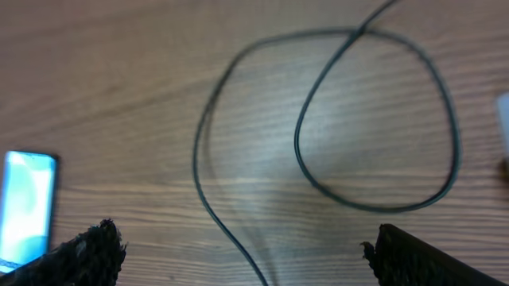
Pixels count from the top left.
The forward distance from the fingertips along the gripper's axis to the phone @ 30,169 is 21.0cm.
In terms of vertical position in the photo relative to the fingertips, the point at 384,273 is further down.
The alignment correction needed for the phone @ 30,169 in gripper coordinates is 28.7cm to the left and 9.8cm down.
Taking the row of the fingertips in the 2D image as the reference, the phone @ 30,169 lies above it.
